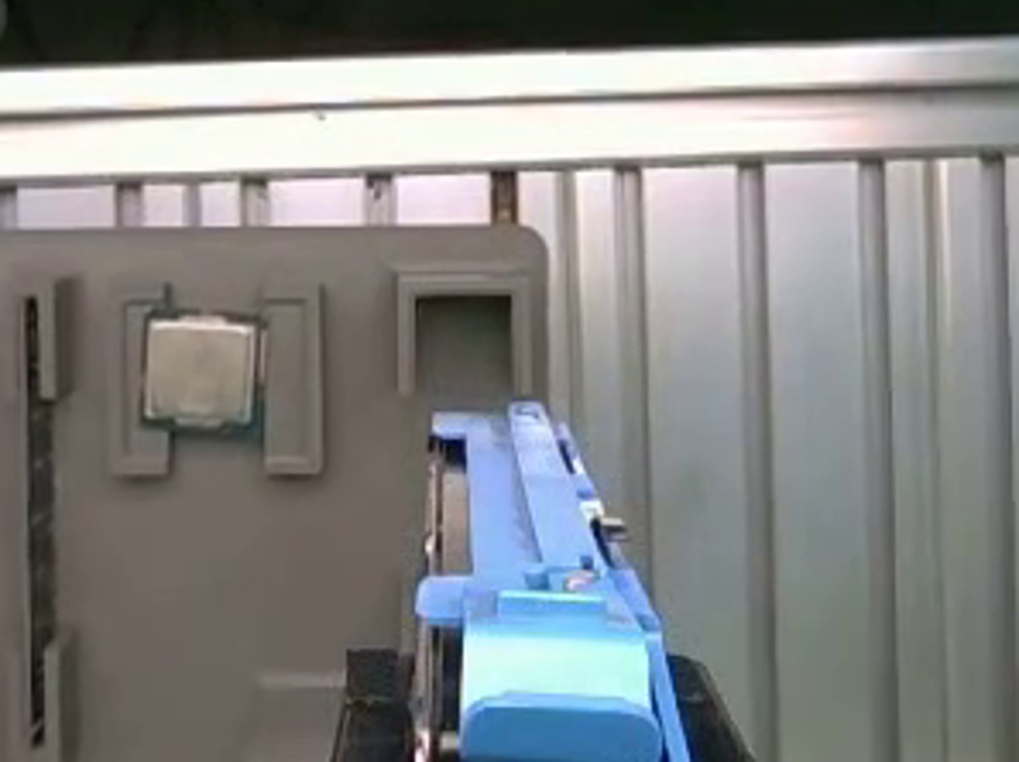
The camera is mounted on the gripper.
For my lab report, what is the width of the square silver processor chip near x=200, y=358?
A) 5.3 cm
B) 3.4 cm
B) 3.4 cm
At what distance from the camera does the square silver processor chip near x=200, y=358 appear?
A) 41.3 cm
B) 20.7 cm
A) 41.3 cm
